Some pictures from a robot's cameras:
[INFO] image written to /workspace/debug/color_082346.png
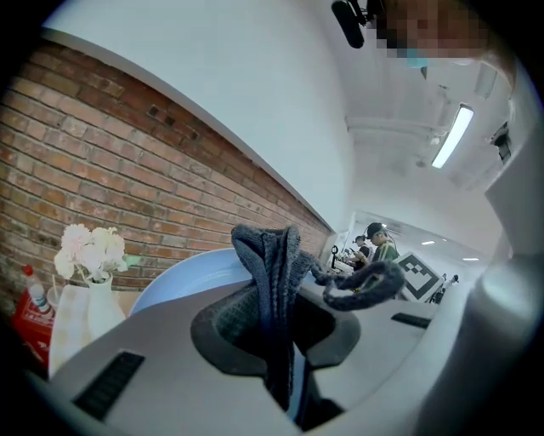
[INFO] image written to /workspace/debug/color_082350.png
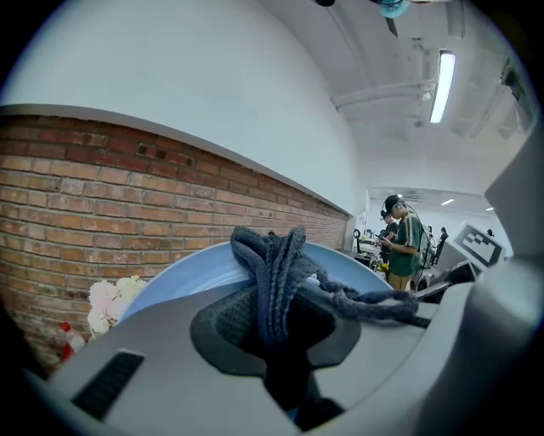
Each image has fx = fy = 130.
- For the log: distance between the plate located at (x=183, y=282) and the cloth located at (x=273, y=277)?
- About 94 mm.
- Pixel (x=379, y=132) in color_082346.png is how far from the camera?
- About 1425 mm.
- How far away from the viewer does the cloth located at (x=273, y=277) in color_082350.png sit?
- About 85 mm.
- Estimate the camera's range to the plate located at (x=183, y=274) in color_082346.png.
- About 146 mm.
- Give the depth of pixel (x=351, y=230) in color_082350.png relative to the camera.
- About 2479 mm.
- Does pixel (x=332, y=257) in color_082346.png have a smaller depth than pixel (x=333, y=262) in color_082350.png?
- No.
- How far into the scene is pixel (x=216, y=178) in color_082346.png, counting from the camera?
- About 612 mm.
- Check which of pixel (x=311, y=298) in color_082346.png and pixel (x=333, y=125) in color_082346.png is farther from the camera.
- Pixel (x=333, y=125) in color_082346.png.
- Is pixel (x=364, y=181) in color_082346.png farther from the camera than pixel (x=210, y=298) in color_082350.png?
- Yes.
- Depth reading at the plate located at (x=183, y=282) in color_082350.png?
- About 105 mm.
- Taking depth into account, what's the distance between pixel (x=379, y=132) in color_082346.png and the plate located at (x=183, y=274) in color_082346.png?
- About 2593 mm.
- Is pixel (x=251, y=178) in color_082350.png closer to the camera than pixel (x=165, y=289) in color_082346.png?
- No.
